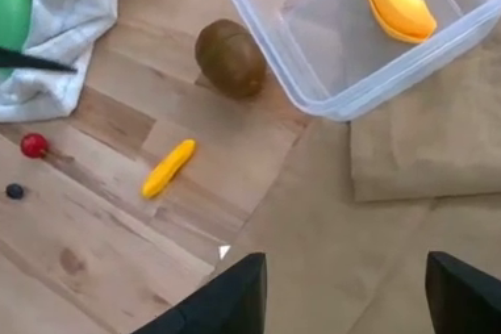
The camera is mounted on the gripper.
If the red berry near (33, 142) were knocked straight sideways toward the farther of the photo's left and right edges, which edge would it head for, left or right? Answer: Right
As the camera sees it, on which side, left or right, is the kiwi free to be touched without a sideways swipe also catching the red berry? Answer: Right
In pixel coordinates, is x of the kiwi minus x of the yellow banana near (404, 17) negative or positive? Answer: Negative
Suppose a robot drags the yellow banana a little to the right. Relative to the image, is that toward the centre or away from the centre? Answer: Away from the centre
